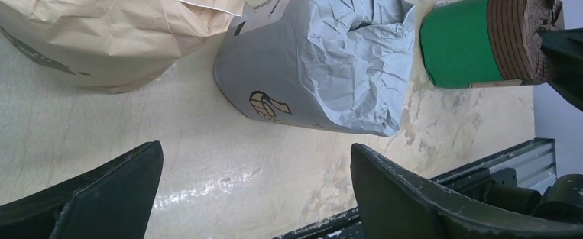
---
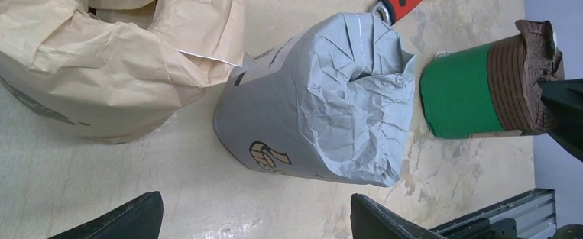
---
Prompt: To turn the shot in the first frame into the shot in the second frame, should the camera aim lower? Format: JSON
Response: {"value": "no"}

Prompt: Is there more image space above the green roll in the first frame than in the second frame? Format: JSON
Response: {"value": "no"}

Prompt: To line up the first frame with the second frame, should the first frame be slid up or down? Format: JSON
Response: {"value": "down"}

